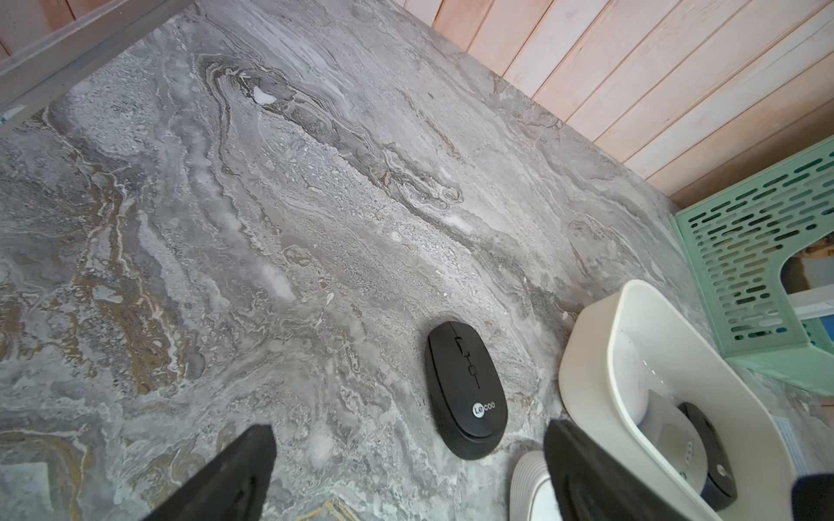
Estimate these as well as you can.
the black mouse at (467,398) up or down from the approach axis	down
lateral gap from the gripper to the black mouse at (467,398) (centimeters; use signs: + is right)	4.2
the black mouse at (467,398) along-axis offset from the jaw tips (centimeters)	8.5
